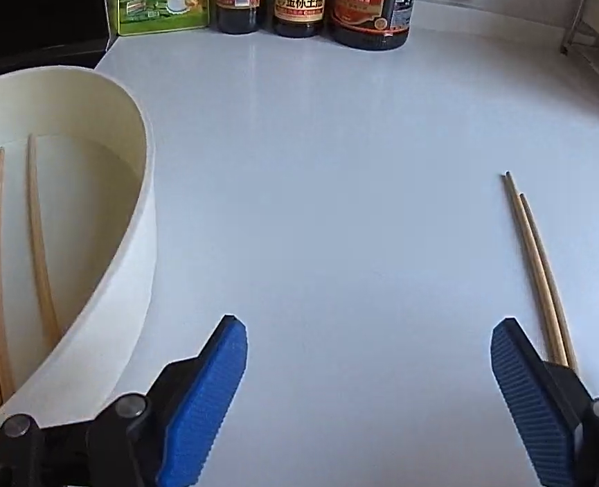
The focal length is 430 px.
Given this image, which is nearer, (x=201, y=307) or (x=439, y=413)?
(x=439, y=413)

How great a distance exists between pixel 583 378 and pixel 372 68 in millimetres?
370

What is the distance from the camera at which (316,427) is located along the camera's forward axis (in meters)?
0.197

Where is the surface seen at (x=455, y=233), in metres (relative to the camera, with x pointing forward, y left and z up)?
(0.281, -0.108, 0.007)

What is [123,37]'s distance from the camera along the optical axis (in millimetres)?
478

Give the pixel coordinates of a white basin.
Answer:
(122, 235)

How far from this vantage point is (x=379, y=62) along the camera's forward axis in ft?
1.457

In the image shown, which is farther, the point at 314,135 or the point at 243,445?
the point at 314,135

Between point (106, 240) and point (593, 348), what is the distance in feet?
1.019

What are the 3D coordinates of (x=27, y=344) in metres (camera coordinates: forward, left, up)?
(0.190, 0.149, -0.056)

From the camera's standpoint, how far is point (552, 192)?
31.3cm

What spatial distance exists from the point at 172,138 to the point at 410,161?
198mm

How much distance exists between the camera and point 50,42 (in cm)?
44.5

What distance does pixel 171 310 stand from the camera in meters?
0.238

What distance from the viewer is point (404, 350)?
0.225 m

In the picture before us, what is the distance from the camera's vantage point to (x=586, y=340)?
0.733 ft

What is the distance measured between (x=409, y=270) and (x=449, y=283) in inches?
1.04
